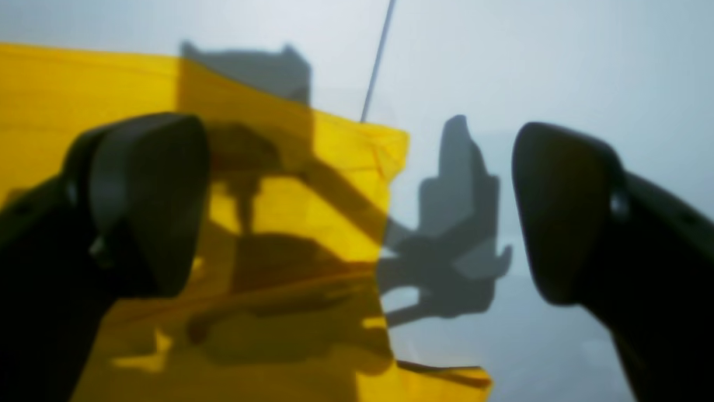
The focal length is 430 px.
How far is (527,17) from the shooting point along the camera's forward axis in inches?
5.55

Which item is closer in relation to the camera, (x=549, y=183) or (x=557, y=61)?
(x=549, y=183)

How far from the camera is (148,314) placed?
150 mm

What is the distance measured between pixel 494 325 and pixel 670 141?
0.104 m

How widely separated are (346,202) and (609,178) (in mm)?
98

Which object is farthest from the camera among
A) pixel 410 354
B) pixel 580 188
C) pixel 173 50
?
pixel 410 354

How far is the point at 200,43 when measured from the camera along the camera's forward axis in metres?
0.128

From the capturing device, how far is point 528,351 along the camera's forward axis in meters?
0.199

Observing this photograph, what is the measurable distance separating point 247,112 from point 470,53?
0.253 feet

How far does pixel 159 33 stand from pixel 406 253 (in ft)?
0.374

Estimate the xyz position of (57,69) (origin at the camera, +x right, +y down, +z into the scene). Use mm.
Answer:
(-88, -38, 122)

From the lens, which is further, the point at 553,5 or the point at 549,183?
the point at 553,5

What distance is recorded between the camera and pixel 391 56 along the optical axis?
139 millimetres

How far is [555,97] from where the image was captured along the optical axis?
0.154 metres

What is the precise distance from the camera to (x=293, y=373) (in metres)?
0.173

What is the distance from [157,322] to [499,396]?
0.515 feet

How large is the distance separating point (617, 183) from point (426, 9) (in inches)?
3.70

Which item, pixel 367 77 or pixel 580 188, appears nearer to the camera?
pixel 580 188

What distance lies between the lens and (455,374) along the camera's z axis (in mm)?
195

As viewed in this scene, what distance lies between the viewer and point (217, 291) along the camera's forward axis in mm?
152

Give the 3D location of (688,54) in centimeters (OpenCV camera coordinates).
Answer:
(12.4, -5.5, 15.6)

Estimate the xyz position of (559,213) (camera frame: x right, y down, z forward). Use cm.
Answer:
(3.6, 0.2, 7.6)

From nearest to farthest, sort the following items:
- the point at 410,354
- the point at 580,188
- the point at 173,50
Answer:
the point at 580,188, the point at 173,50, the point at 410,354
